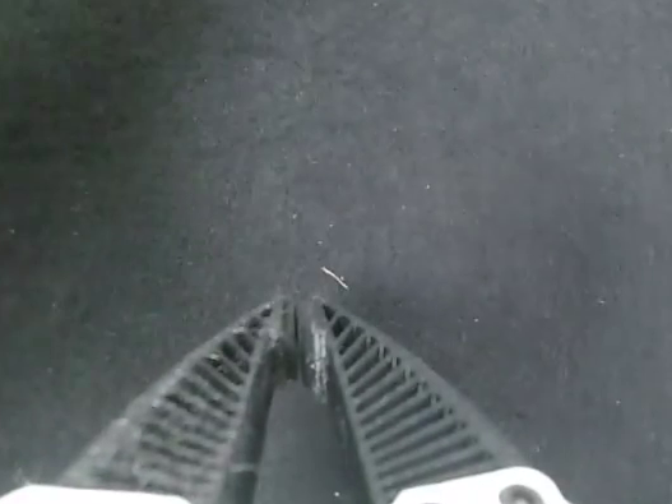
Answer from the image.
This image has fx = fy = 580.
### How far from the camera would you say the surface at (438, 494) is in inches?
3.1 in

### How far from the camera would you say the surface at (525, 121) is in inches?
7.7 in

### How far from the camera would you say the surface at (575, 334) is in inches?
7.1 in

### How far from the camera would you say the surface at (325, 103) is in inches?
7.3 in

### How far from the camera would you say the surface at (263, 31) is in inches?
7.4 in

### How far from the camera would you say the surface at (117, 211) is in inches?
6.5 in

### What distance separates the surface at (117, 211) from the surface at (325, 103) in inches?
2.8 in

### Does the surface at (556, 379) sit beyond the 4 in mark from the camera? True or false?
True

